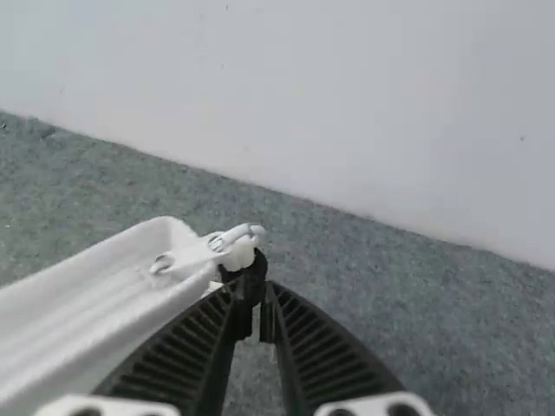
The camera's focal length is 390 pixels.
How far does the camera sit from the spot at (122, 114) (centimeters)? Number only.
43.3

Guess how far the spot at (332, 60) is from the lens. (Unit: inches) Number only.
13.0

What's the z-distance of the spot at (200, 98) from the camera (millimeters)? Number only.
392

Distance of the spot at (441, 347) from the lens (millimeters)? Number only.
324

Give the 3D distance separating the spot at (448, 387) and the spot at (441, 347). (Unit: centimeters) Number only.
3.3

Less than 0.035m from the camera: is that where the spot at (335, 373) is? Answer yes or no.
No

